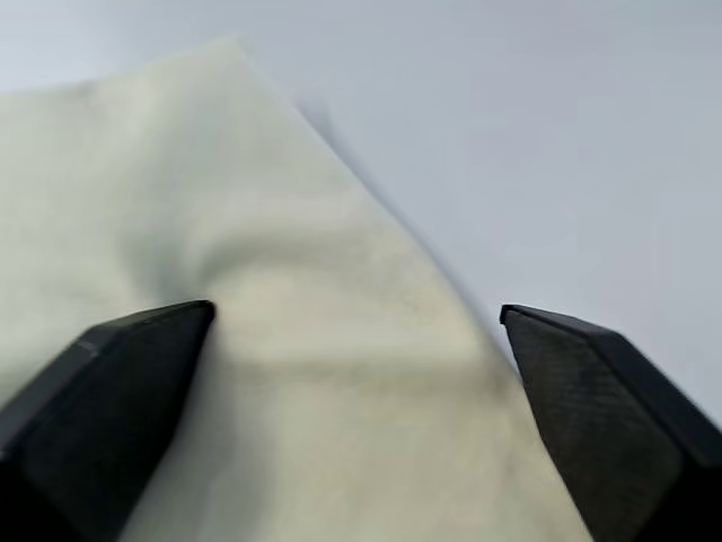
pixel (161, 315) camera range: 8.0cm
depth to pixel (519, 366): 8.5cm
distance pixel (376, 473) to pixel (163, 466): 4.7cm
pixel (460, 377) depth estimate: 8.7cm
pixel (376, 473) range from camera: 7.9cm
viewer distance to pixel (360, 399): 8.7cm
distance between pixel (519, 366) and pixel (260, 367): 6.5cm
